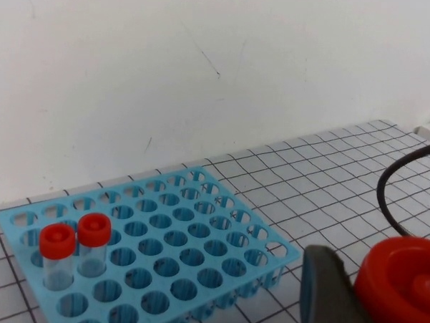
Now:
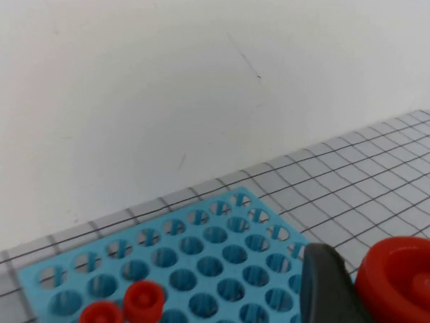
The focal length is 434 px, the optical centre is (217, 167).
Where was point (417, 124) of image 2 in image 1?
[374, 132]
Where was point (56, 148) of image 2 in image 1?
[36, 120]
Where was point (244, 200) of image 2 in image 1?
[199, 177]
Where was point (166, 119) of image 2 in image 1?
[135, 104]
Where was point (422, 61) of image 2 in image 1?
[376, 73]
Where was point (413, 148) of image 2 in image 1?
[366, 150]
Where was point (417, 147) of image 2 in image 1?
[370, 150]
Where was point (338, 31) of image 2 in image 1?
[293, 39]
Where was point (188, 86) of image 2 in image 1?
[155, 76]
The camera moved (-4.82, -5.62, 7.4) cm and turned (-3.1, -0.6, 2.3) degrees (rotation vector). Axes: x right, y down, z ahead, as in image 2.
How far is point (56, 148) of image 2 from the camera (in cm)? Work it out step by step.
Match in image 1: (36, 120)
Lens distortion: small
Corrected for the turn = (36, 120) rotated by (3.1, 0.6, -2.3) degrees = (38, 104)
Parallax in y = 104 − 148 = -44 px
Pixels from centre = 104 − 167 = -63 px
Depth = (focal length × move down − pixels from centre × move ahead) ÷ parallax = (434 × (-5.62) − (-63) × 7.4) ÷ (-44) = (-2439.08 − (-466.2)) ÷ (-44) = -1972.88 ÷ (-44) = 44.8 cm
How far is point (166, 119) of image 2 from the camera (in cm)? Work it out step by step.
Match in image 1: (135, 104)
Lens distortion: small
Corrected for the turn = (135, 104) rotated by (3.1, 0.6, -2.3) degrees = (136, 83)
Parallax in y = 83 − 119 = -36 px
Pixels from centre = 83 − 167 = -84 px
Depth = (focal length × move down − pixels from centre × move ahead) ÷ parallax = (434 × (-5.62) − (-84) × 7.4) ÷ (-36) = (-2439.08 − (-621.6)) ÷ (-36) = -1817.48 ÷ (-36) = 50.5 cm
